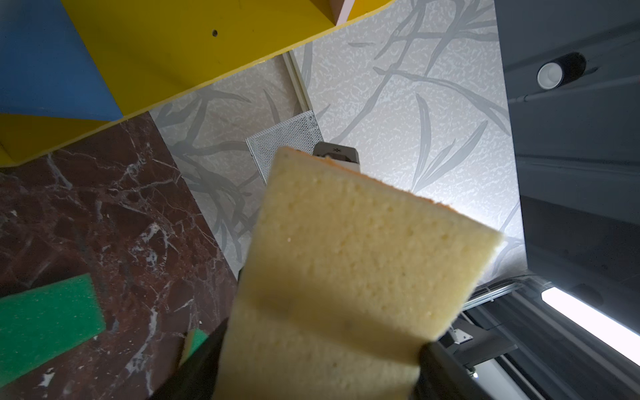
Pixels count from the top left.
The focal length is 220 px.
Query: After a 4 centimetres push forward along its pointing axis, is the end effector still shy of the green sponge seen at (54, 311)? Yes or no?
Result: Yes.
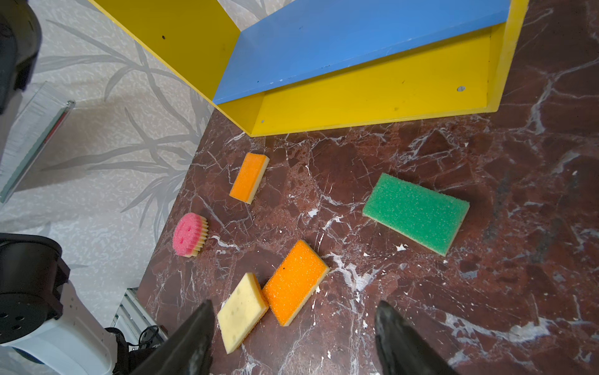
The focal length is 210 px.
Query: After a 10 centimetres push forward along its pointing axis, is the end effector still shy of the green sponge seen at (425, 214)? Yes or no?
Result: Yes.
